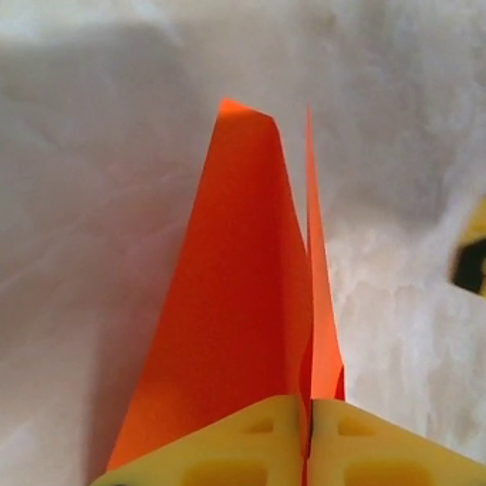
Fingertips to the orange paper sheet seen at <205, 363>, what's the distance?
1) 5 cm
2) 3 cm
1) 5 cm
